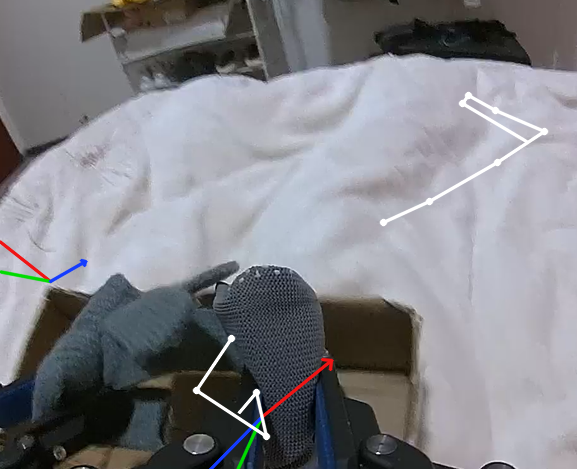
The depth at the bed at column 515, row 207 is 35 centimetres.
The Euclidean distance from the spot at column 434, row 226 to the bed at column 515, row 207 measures 12 centimetres.
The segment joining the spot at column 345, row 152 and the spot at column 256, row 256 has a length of 14 centimetres.
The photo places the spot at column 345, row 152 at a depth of 39 centimetres.
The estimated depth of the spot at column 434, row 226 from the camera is 32 centimetres.
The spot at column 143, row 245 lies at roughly 41 centimetres from the camera.
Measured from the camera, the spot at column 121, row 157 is 59 centimetres away.
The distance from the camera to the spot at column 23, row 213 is 54 centimetres.
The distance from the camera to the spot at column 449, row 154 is 37 centimetres.
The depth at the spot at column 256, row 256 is 35 centimetres.
